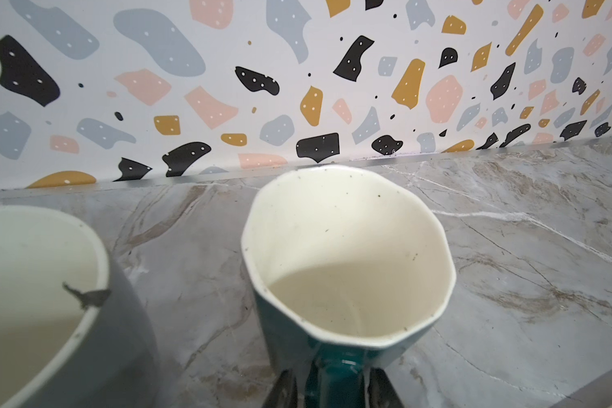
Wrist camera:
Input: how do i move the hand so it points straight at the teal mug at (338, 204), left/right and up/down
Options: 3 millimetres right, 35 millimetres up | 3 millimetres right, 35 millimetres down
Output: 3 millimetres right, 35 millimetres up
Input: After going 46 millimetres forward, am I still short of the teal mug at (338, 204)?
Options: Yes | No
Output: Yes
